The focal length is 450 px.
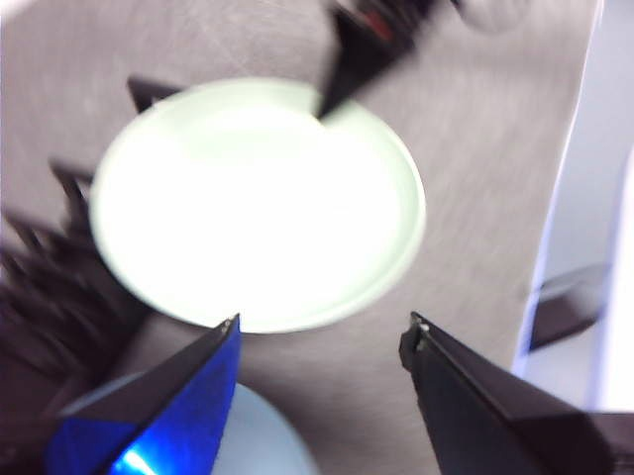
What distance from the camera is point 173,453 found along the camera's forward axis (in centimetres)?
8.6

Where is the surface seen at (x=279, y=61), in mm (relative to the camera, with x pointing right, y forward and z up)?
(-55, 557, 218)

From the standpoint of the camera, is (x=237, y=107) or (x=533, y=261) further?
(x=533, y=261)

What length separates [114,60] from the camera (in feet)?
1.95

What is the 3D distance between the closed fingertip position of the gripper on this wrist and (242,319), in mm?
140

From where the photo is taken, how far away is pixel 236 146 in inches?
12.48

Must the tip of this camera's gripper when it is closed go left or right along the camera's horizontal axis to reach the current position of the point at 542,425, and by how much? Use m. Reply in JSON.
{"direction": "right", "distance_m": 0.032}

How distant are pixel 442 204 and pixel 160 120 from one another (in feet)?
0.79

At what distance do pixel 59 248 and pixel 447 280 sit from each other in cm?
29.3

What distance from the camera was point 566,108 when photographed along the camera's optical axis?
46.0cm

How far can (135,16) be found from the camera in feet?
2.15

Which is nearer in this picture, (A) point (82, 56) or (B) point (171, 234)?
(B) point (171, 234)

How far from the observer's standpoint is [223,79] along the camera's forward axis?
21.49 inches

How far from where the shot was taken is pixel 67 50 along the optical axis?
0.62m

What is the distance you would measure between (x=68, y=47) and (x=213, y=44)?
8.24 inches

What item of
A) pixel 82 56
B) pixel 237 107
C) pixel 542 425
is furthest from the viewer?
pixel 82 56

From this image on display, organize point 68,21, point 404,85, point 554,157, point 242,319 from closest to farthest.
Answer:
point 242,319, point 554,157, point 404,85, point 68,21

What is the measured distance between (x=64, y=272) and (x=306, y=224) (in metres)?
0.18

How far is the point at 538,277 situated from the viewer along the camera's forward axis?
34.8cm

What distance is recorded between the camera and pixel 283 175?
31.6 cm

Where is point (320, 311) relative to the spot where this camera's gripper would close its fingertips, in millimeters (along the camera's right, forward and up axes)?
(-2, 137, -17)

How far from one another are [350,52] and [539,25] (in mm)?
393

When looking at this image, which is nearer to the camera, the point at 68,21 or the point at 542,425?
the point at 542,425

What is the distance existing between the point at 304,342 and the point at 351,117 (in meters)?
0.17

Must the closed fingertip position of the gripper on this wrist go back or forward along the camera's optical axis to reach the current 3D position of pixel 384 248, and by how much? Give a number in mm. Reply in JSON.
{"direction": "forward", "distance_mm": 154}

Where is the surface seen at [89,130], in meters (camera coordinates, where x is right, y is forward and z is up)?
(-0.268, 0.516, 0.123)

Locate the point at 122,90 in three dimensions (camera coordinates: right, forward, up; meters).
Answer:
(-0.247, 0.554, 0.181)
